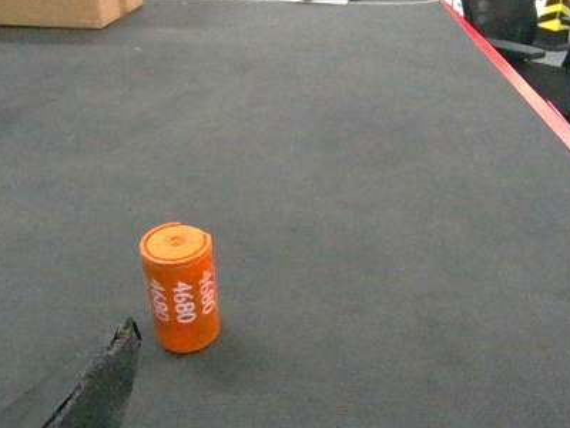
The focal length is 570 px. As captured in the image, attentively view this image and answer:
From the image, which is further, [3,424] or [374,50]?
[374,50]

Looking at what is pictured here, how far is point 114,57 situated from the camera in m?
1.02

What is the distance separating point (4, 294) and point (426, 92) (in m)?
0.67

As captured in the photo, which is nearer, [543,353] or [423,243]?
[543,353]

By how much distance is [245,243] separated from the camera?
20.57 inches

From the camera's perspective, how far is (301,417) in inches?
14.11

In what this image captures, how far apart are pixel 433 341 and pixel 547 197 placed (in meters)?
0.28

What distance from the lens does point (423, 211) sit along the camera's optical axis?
577mm

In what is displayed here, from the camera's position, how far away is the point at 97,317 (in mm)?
433

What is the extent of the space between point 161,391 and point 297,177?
0.32 metres

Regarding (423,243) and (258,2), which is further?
(258,2)

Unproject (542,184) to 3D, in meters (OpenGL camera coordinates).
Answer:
(0.287, 0.032, -0.631)

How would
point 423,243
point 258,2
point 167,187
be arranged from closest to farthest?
point 423,243 → point 167,187 → point 258,2

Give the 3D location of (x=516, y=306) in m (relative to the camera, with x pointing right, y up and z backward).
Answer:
(0.184, -0.073, -0.450)

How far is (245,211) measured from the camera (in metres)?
0.57

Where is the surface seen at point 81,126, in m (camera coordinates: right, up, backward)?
(-0.265, 0.115, -0.757)

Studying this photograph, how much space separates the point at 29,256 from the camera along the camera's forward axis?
502mm

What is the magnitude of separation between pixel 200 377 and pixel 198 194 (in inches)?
9.97

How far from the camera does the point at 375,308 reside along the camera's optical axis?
17.51 inches

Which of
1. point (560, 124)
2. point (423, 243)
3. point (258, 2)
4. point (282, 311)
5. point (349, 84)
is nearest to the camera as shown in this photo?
point (282, 311)

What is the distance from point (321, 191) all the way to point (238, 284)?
180 millimetres

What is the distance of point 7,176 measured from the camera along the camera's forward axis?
632mm

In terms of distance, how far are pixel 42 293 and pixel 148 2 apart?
115.7 cm
